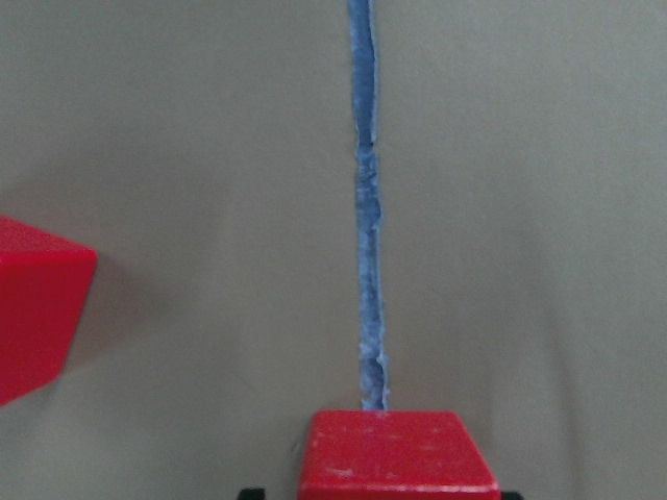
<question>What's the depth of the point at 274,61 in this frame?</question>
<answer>0.166 meters</answer>
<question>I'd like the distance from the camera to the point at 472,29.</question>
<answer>0.163 meters</answer>
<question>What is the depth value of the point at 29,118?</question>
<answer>0.170 meters</answer>
